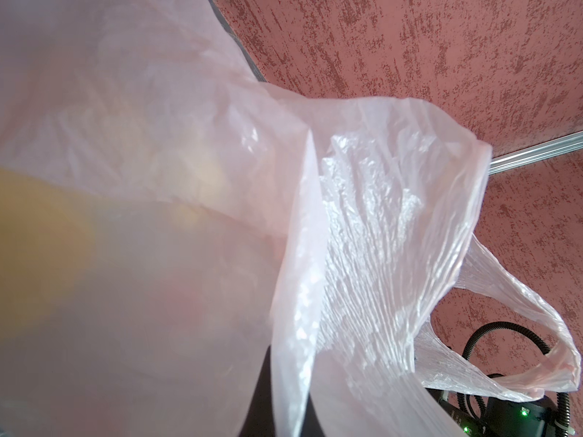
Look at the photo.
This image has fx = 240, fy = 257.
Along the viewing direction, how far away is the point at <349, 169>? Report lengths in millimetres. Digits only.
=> 94
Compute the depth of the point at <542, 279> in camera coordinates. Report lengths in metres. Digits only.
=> 0.686
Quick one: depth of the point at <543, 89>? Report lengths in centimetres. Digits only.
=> 58.8
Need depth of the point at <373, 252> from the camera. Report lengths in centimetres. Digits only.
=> 10.3
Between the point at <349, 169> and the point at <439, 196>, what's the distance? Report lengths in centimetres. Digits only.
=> 3.8
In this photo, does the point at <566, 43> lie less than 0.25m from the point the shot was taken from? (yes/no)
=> No.
